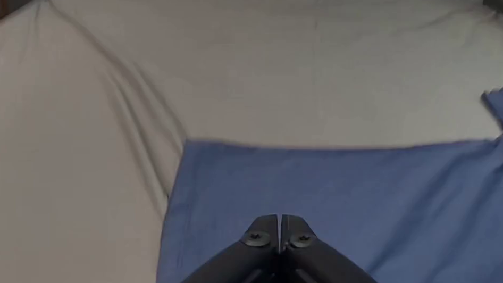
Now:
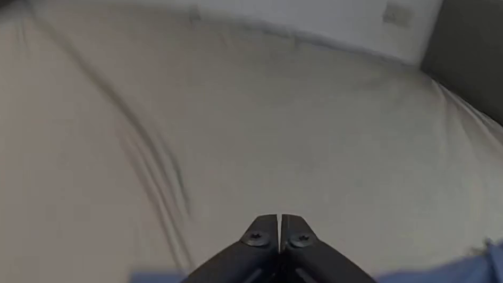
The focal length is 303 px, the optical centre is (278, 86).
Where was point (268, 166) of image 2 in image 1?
[325, 142]
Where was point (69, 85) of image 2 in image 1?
[77, 70]
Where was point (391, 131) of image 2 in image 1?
[471, 77]
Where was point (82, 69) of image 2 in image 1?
[94, 49]
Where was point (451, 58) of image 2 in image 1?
out of view
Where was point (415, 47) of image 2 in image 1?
out of view
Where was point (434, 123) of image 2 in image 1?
out of view
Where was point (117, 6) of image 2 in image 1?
out of view
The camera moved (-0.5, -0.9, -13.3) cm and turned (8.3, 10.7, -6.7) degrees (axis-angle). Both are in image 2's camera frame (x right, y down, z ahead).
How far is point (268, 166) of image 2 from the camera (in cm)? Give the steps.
In image 1: (325, 142)
Lens distortion: small
Corrected for the turn = (325, 142) rotated by (-8.3, -10.7, 6.7) degrees = (259, 190)
Shift in y = 190 - 166 = 24 px
Pixels from centre = 190 - 86 = 104 px
Depth = (focal length * move down - pixels from centre * move ahead) / shift = (303 * (-0.9) - 104 * (-13.3)) / 24 = (-272.7 - (-1383.2)) / 24 = 1110.5 / 24 = 46.3 cm
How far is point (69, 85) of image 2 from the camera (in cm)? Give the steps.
In image 1: (77, 70)
Lens distortion: too large to triangulate
Depth ≈ 50.9 cm
